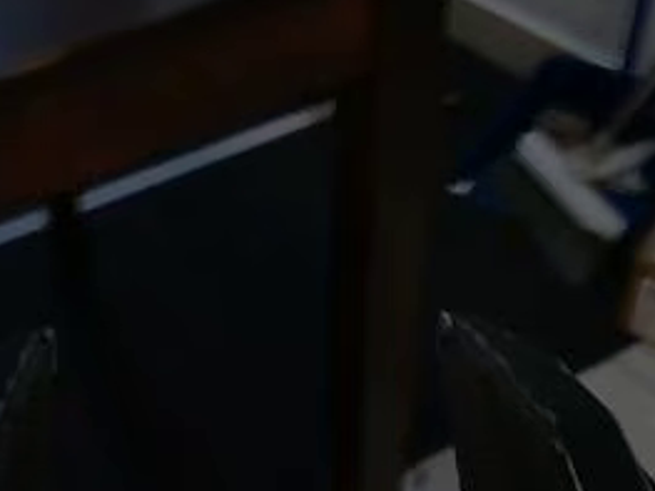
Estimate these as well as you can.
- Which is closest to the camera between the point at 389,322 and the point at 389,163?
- the point at 389,163
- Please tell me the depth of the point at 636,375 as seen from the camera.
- 1142 millimetres
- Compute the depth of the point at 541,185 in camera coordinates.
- 1300 millimetres
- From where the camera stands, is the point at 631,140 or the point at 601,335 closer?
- the point at 601,335
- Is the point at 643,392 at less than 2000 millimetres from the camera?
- yes
